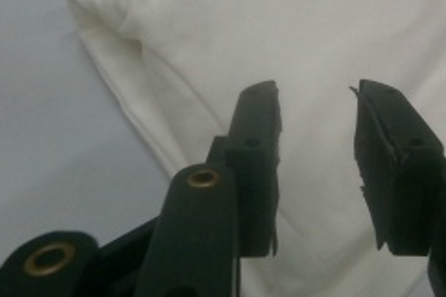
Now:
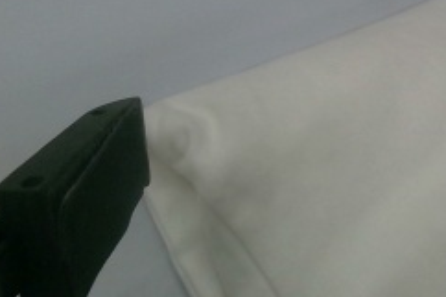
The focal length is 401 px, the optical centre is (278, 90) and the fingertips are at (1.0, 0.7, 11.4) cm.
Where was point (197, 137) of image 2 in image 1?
out of view
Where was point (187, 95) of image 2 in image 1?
out of view
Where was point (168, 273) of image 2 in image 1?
[120, 121]
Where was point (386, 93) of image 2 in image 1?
out of view
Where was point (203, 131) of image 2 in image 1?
out of view
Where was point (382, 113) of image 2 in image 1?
out of view
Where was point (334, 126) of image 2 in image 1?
out of view
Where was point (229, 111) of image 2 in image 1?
out of view
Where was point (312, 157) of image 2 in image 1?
[247, 16]
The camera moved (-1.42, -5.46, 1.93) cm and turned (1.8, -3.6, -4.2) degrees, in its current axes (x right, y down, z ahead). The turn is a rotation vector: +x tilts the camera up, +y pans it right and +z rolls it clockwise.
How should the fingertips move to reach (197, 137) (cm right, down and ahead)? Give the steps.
In image 1: out of view, so can't triangulate
Depth by eye ≈ 14.8 cm
Right of the camera = (x - centre x) · depth / focal length = (197 - 278) · 14.8 / 401 = -3.0 cm
Down from the camera = (y - centre y) · depth / focal length = (137 - 90) · 14.8 / 401 = 1.7 cm
From the fingertips = (right, down, depth) - fingertips = (-3.0, 1.7, 14.8) - (1.0, 0.7, 11.4) = (-4.0, 1.0, 3.4) cm
Is that point where the fingertips would close? no
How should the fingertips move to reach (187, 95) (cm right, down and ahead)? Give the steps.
In image 1: out of view, so can't triangulate
Depth by eye ≈ 16.7 cm
Right of the camera = (x - centre x) · depth / focal length = (187 - 278) · 16.7 / 401 = -3.8 cm
Down from the camera = (y - centre y) · depth / focal length = (95 - 90) · 16.7 / 401 = 0.2 cm
From the fingertips = (right, down, depth) - fingertips = (-3.8, 0.2, 16.7) - (1.0, 0.7, 11.4) = (-4.8, -0.5, 5.3) cm
Is that point where the fingertips would close? no
